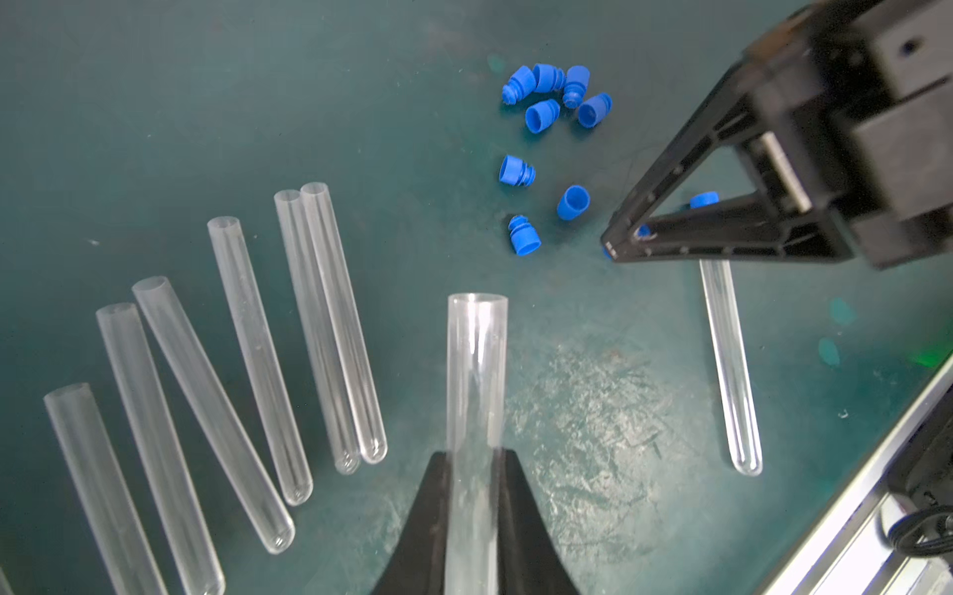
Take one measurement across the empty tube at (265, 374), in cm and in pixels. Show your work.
Real size ≈ 15.5 cm
Edge pixels: (221, 217), (301, 503)
Size in pixels = sqrt((301 - 221)^2 + (503 - 217)^2) = 297 px
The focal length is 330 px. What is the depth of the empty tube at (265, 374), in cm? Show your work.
Distance = focal length * real size / size in pixels = 330 * 15.5 / 297 = 17.2 cm
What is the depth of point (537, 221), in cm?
21.1
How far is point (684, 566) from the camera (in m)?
0.187
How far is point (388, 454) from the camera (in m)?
0.181
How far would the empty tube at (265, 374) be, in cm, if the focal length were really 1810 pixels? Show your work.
Distance = focal length * real size / size in pixels = 1810 * 15.5 / 297 = 94.5 cm
